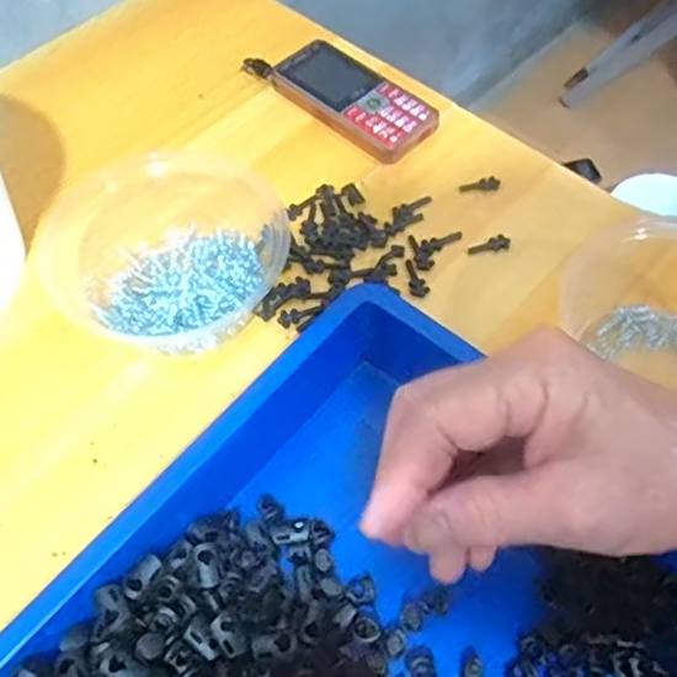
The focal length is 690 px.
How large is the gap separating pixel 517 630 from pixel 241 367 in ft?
0.675

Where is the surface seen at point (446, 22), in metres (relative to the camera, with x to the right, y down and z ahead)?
(0.166, -0.485, 1.056)

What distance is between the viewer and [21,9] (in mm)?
540

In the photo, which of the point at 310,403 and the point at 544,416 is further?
the point at 310,403

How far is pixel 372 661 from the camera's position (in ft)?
1.029

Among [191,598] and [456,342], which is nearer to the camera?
[191,598]

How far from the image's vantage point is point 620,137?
1268 mm

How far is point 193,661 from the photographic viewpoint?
0.304 m

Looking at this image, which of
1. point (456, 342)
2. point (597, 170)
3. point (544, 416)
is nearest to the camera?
point (544, 416)

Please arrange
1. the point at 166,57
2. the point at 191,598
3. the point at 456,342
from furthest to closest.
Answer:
the point at 166,57 > the point at 456,342 > the point at 191,598

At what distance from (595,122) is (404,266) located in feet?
3.290

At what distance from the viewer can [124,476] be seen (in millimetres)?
376

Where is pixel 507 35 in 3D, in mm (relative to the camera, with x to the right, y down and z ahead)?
(297, -532, 1203)

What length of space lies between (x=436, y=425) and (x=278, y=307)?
0.712 ft

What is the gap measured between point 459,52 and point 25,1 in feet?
2.485

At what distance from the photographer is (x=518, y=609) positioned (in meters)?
0.332

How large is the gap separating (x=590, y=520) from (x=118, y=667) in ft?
0.645

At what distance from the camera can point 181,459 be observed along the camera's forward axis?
378mm

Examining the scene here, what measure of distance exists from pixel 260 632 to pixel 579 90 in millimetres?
1255

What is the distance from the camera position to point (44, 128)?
52.9 cm

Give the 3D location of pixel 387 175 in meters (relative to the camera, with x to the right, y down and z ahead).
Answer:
(0.035, -0.118, 0.496)

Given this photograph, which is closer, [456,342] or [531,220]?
[456,342]

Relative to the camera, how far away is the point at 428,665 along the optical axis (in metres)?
0.322
